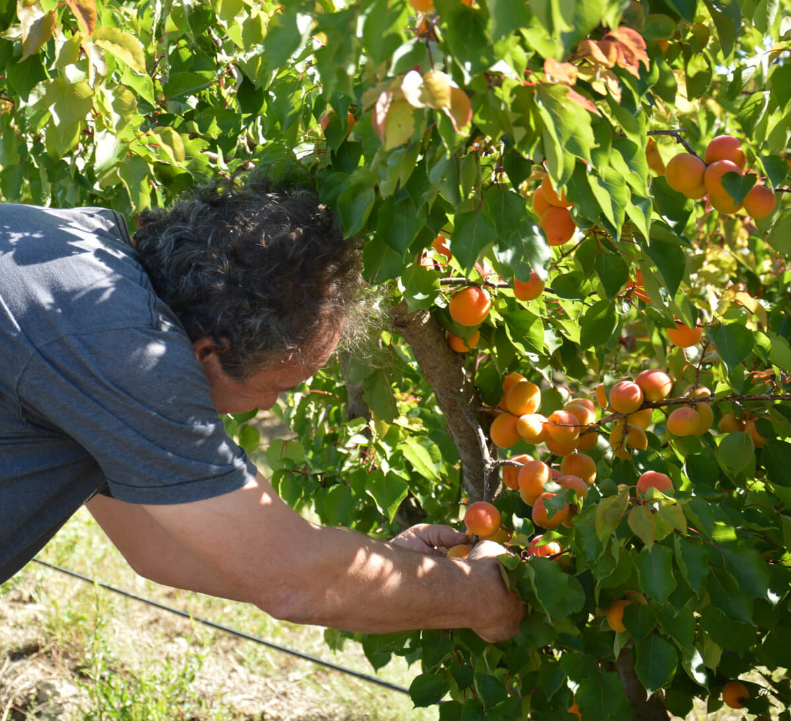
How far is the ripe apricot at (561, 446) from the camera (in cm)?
150.3
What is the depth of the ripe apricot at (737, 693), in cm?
160.2
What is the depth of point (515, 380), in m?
1.64
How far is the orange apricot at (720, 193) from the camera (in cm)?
118.3
